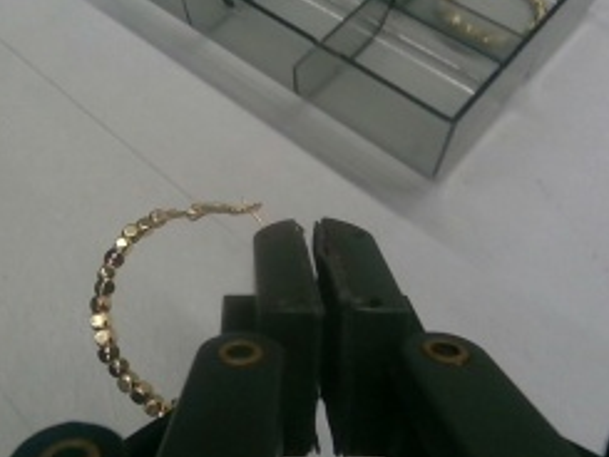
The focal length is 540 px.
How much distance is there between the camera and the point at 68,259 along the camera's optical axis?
0.623ft

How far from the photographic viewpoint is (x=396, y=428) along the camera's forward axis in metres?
0.07

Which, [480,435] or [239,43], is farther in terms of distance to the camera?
[239,43]

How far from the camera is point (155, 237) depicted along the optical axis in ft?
0.63

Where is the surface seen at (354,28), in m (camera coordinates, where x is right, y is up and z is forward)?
(0.019, 0.078, 0.214)

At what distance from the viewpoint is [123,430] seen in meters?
0.16

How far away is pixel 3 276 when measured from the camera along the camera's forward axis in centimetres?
18.7

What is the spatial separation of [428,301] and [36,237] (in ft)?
0.47

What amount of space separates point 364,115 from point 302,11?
76 millimetres

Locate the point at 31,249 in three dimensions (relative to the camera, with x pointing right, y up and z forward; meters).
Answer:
(-0.101, -0.008, 0.192)

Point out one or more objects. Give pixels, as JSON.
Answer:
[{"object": "gold hoop earring", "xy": [113, 311]}, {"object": "thin wire clasp", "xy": [224, 209]}]

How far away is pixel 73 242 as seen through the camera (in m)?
0.19

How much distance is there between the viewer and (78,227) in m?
0.20

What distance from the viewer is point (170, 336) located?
0.18m

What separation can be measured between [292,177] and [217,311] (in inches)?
2.28

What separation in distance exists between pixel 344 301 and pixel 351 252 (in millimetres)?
17

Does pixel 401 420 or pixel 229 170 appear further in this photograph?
pixel 229 170

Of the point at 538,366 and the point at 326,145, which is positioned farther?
the point at 326,145
